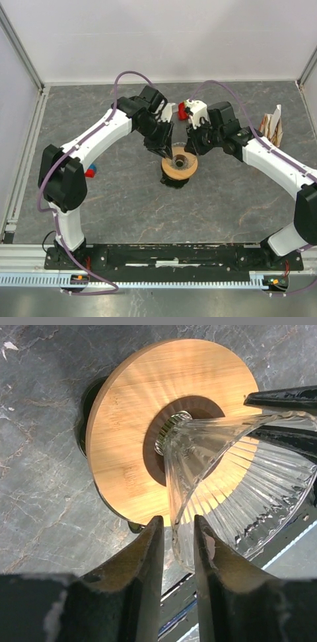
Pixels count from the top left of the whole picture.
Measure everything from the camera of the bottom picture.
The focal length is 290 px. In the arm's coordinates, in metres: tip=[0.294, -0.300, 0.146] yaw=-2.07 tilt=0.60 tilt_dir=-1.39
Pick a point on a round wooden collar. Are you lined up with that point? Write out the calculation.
Round wooden collar: at (128, 424)
Going straight down, the gripper lands at: (151, 489)
Error right in the image ≈ -0.011 m
Error up in the image ≈ 0.043 m
Image right, in the arm's axes = (cos(yaw), sin(yaw)) = (cos(-2.07), sin(-2.07)) = (-0.479, -0.878)
Image up, in the arm's axes = (-sin(yaw), cos(yaw)) = (0.878, -0.479)
Move = error right × image right + error up × image up = -0.011 × (-0.479, -0.878) + 0.043 × (0.878, -0.479) = (0.043, -0.011) m
Target = tip + move = (0.294, -0.300) + (0.043, -0.011) = (0.337, -0.311) m
Distance to move = √(0.043² + (-0.011)²) = 0.044 m
Lined up (within 0.02 m)? 0.044 ≥ 0.02, so no
